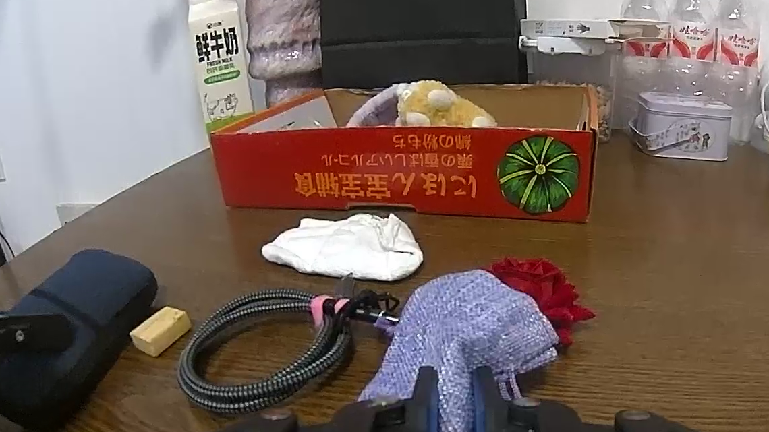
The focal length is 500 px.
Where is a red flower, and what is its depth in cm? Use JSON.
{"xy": [537, 278], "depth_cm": 22.7}
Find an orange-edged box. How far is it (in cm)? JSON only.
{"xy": [289, 156], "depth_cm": 38.9}
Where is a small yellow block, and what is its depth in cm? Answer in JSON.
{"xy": [169, 323], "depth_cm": 24.4}
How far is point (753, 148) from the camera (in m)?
0.55
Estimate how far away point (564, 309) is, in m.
0.22
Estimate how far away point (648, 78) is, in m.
0.56
